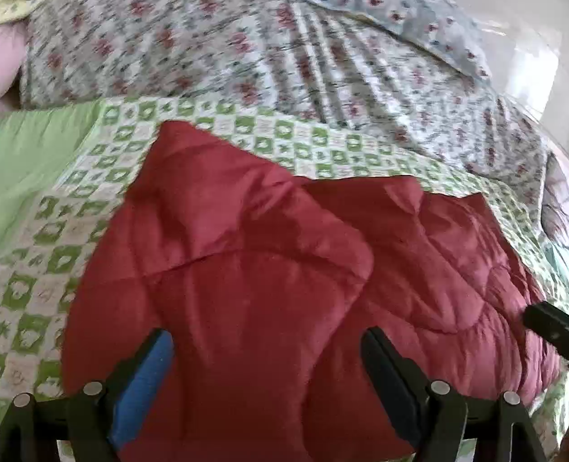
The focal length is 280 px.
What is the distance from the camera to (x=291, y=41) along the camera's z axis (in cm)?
46.5

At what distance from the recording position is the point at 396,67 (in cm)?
54.2

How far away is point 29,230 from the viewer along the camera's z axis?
249 mm

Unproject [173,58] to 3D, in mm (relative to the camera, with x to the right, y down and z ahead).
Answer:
(-210, -351, 445)

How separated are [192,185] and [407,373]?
19.9 cm

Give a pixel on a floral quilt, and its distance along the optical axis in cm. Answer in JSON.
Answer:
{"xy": [261, 46], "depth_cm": 46.1}

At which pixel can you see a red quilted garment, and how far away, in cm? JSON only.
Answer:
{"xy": [270, 276], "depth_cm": 18.1}

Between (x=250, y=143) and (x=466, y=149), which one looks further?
(x=466, y=149)

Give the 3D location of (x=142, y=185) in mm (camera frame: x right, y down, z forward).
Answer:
(-122, -41, 218)

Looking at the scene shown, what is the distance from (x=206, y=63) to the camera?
457 millimetres

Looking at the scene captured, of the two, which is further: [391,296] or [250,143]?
[250,143]

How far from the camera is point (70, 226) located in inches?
10.81

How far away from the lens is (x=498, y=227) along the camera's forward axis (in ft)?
1.075

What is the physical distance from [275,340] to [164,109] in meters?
0.515

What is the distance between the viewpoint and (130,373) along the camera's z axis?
0.069 metres

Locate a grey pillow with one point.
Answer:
(406, 9)

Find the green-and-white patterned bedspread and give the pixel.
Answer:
[21, 294]

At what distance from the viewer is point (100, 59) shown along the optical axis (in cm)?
40.5

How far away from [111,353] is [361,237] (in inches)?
8.19

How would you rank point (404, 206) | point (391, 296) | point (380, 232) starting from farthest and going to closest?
point (404, 206), point (380, 232), point (391, 296)

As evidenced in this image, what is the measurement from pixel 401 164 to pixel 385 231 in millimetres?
421
